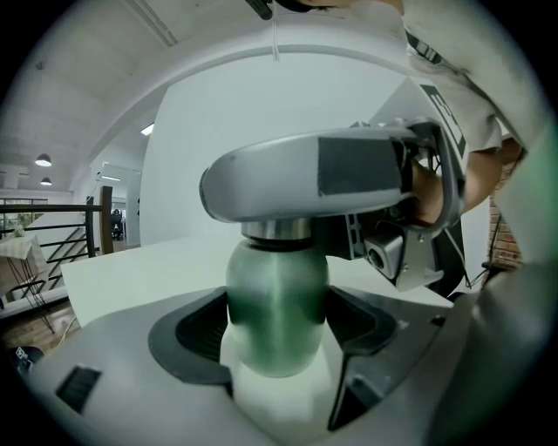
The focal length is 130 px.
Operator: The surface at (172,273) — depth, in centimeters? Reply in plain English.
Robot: The z-distance from the camera to the surface at (172,273) is 22.2cm.
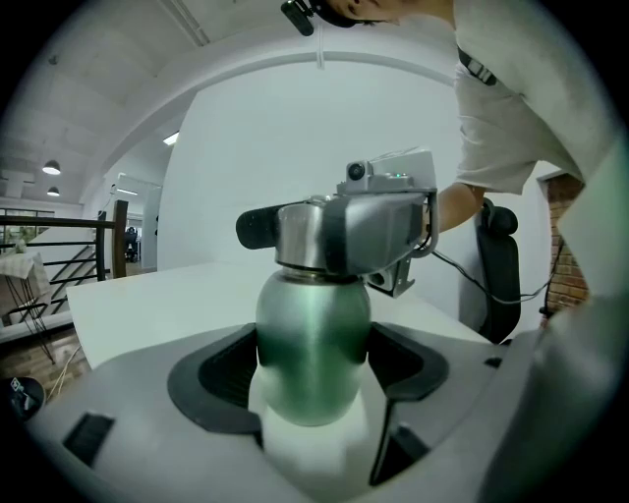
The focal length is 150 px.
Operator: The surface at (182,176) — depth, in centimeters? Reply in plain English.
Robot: The z-distance from the camera to the surface at (182,176) is 69.4cm.
